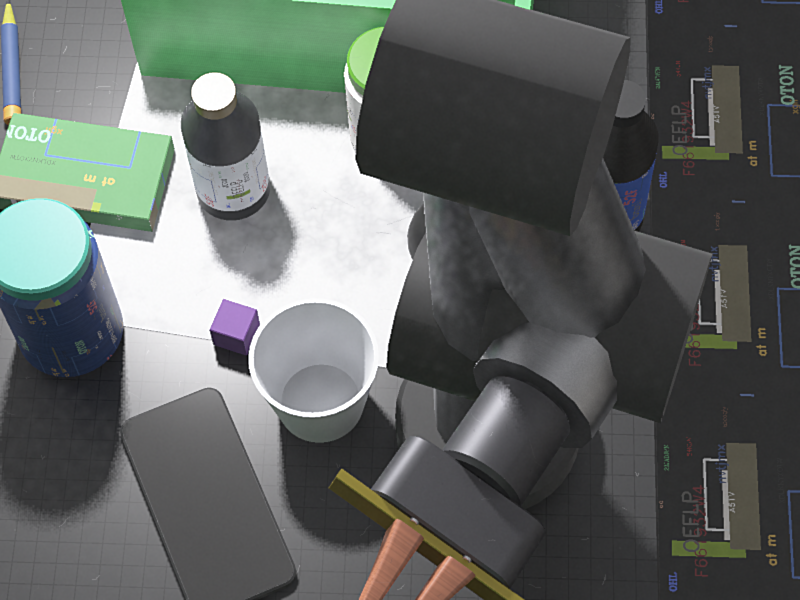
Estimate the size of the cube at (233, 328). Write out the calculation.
Actual size ≈ 3.3 cm
Endpoints: (227, 348), (241, 305)
Apparent size = √((241 - 227)² + (348 - 305)²) = 45 px
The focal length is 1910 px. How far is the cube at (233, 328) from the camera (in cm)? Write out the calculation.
Depth = focal length × actual size / apparent size = 1910 × 3.3 / 45 = 140.1 cm
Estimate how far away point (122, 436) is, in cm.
135.4
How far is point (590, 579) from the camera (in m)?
1.308
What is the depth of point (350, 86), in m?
1.377
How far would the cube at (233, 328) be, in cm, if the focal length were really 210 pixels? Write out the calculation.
Depth = focal length × actual size / apparent size = 210 × 3.3 / 45 = 15.4 cm
